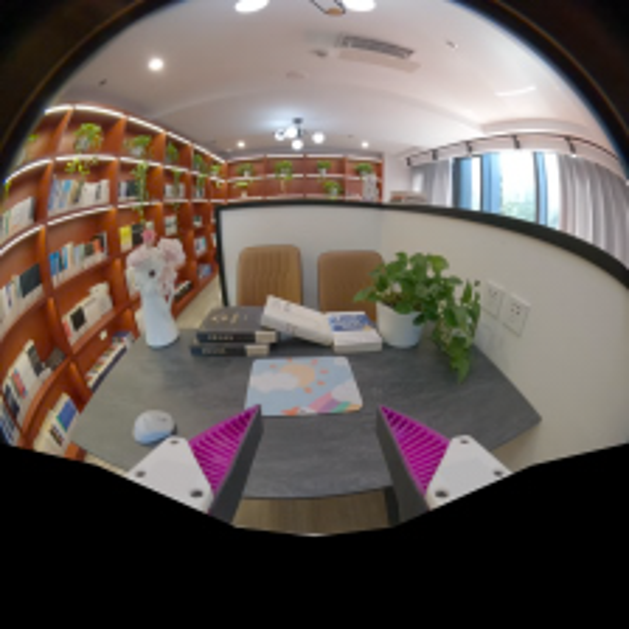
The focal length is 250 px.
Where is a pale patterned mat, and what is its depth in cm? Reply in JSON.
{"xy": [304, 386], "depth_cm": 56.0}
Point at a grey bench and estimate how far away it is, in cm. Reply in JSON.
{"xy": [169, 394], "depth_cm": 50.2}
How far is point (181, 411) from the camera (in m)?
0.459
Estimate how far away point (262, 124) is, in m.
2.458
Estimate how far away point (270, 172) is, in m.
4.203
